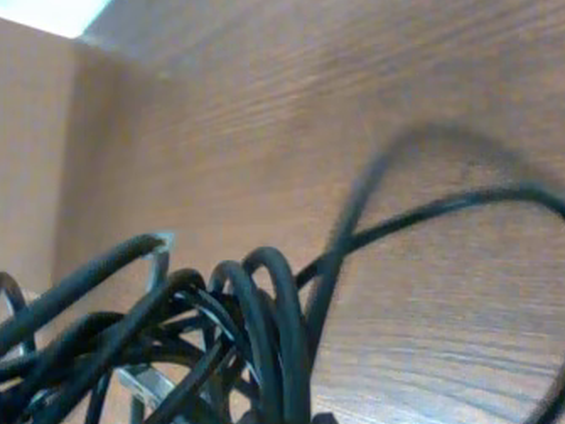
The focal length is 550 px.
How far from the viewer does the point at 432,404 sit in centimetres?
24.8

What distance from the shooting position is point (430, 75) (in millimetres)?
278

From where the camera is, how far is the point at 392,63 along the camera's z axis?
303mm

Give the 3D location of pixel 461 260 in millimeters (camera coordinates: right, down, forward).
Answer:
(82, 22, 247)

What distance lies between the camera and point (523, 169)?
9.00 inches

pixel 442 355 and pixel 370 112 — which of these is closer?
pixel 442 355

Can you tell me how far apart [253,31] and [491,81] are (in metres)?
0.236

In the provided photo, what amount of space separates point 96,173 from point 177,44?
0.248 m

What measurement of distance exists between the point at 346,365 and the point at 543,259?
4.97 inches

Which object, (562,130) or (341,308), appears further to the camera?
(341,308)

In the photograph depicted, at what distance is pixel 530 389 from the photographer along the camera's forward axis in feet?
0.693

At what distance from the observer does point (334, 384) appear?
0.303 metres

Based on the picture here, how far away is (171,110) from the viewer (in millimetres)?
549

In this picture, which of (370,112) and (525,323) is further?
(370,112)

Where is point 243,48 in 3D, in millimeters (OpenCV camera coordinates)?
(-30, -130, 445)

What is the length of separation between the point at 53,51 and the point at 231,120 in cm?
57.2

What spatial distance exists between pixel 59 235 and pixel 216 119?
48.5cm

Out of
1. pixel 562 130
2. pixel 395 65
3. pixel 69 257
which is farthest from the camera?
pixel 69 257

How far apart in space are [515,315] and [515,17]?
130 millimetres

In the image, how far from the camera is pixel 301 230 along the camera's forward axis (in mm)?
348

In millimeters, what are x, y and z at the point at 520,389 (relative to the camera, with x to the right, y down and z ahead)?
(96, 72, 214)

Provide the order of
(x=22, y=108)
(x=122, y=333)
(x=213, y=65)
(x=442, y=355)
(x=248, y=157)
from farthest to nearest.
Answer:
1. (x=22, y=108)
2. (x=213, y=65)
3. (x=248, y=157)
4. (x=442, y=355)
5. (x=122, y=333)

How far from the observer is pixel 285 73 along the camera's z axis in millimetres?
388
